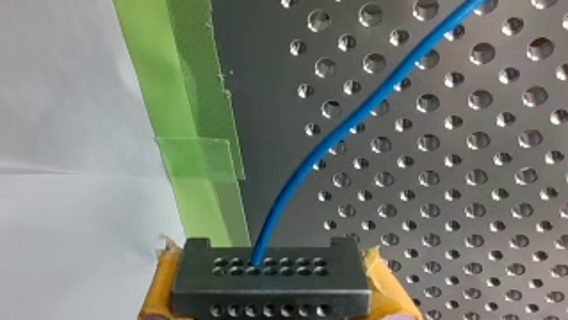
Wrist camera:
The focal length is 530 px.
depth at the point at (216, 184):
28.3 centimeters
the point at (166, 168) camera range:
28.4 centimeters
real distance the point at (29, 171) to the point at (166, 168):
9.7 centimeters
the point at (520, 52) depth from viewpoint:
21.1 centimeters
